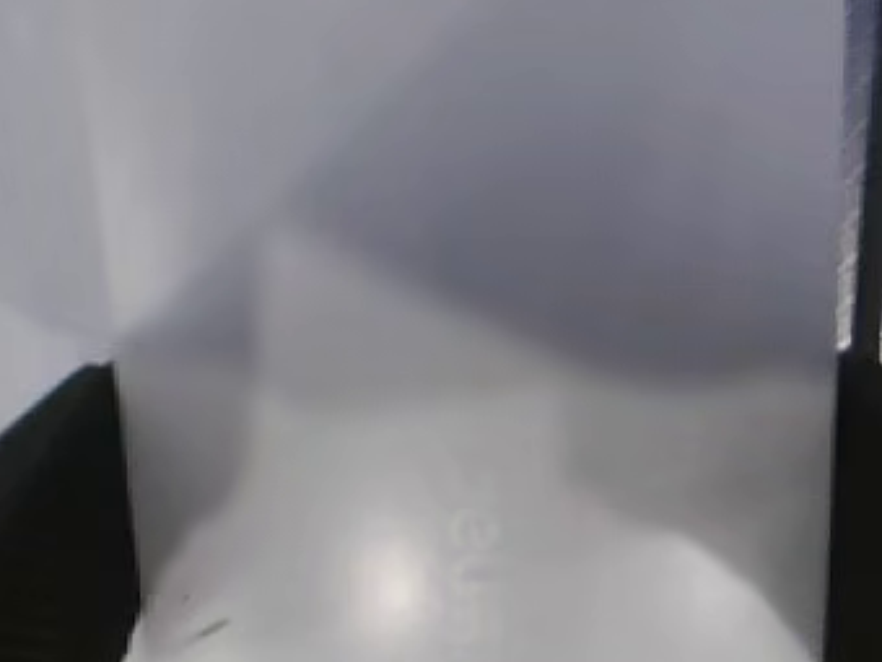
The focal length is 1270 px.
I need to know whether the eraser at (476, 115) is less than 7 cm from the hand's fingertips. yes
